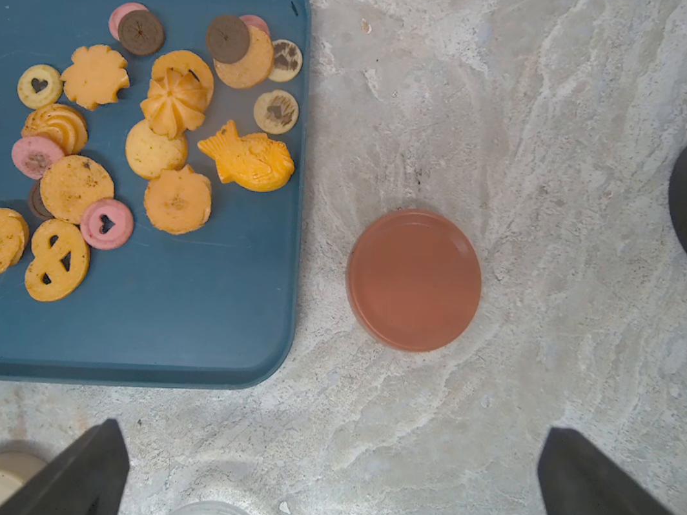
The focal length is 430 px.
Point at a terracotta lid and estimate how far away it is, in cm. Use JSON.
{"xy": [412, 273], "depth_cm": 26.9}
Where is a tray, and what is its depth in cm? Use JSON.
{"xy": [179, 311], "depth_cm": 28.2}
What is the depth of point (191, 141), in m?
0.304
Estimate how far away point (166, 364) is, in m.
0.276
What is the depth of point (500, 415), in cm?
26.9
